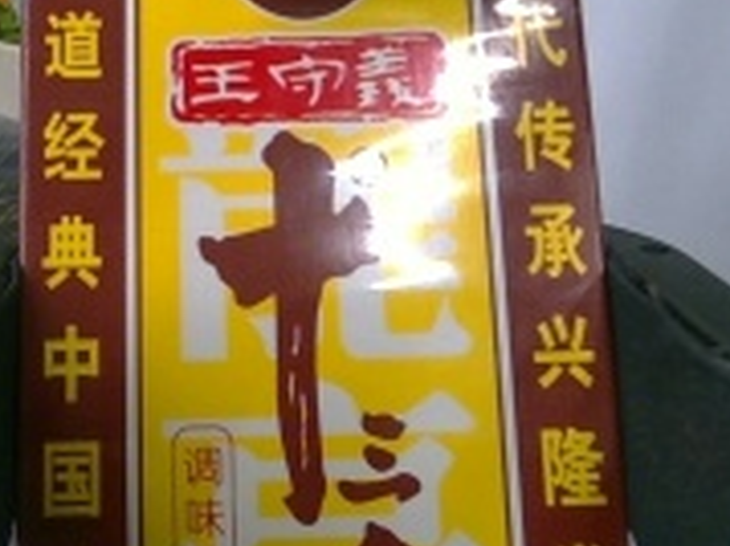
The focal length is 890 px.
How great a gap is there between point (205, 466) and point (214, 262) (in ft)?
0.058

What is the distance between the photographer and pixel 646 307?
0.080 meters

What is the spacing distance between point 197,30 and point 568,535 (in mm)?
55

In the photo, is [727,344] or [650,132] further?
[650,132]

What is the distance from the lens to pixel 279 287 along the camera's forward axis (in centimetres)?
7.8

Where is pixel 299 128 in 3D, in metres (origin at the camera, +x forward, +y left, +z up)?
(0.080, 0.006, 0.013)

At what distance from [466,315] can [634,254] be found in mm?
18

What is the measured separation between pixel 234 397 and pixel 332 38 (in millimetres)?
34

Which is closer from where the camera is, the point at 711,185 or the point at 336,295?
the point at 336,295

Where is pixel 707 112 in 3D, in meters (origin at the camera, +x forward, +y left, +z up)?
(0.252, -0.089, 0.043)

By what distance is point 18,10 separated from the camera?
268mm

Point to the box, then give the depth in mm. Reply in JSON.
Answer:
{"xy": [307, 356], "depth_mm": 78}

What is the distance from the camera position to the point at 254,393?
0.077 metres

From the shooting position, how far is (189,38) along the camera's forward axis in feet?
0.260

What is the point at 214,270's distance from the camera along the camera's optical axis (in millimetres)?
77

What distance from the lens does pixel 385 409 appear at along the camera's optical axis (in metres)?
0.078

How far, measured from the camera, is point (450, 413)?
0.260ft
